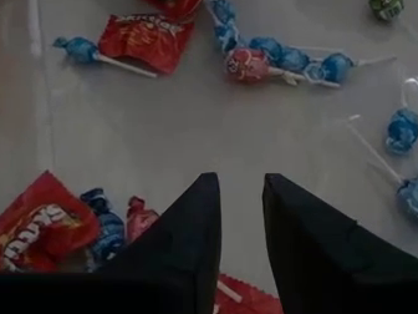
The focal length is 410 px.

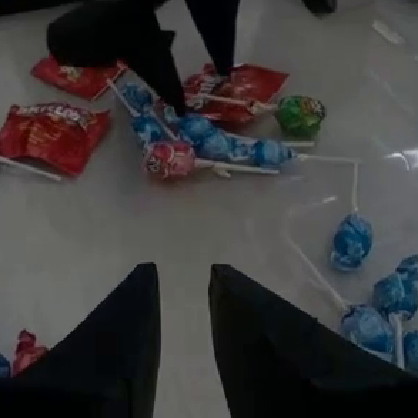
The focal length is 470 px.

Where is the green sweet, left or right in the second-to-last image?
right
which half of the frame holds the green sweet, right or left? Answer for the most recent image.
right
